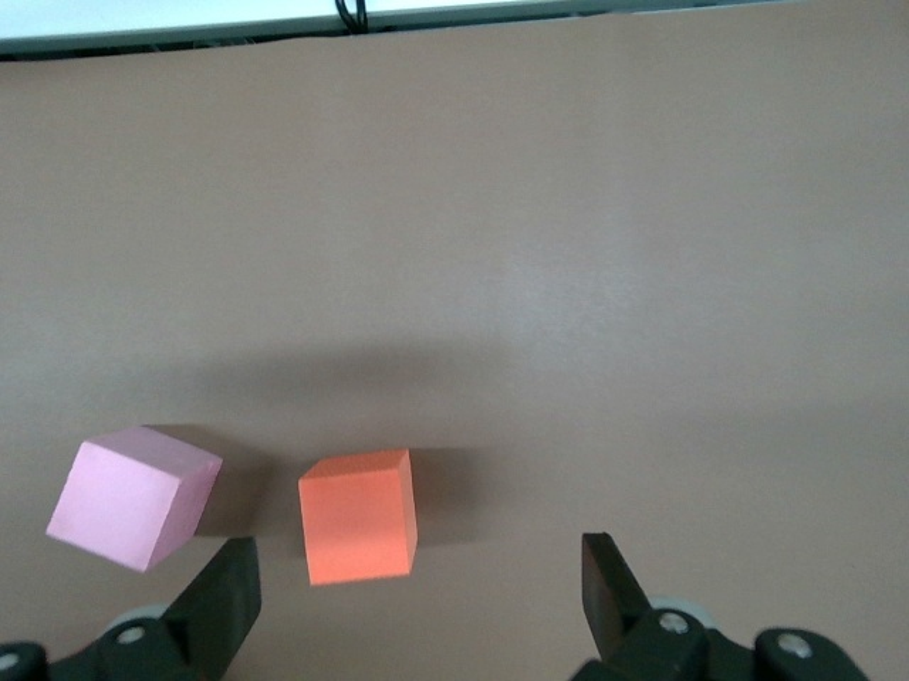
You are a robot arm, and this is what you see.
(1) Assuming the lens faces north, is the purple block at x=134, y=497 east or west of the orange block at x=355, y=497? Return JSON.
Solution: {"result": "west"}
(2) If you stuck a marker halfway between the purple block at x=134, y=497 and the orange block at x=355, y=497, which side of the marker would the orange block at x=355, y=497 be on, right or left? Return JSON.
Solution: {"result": "right"}
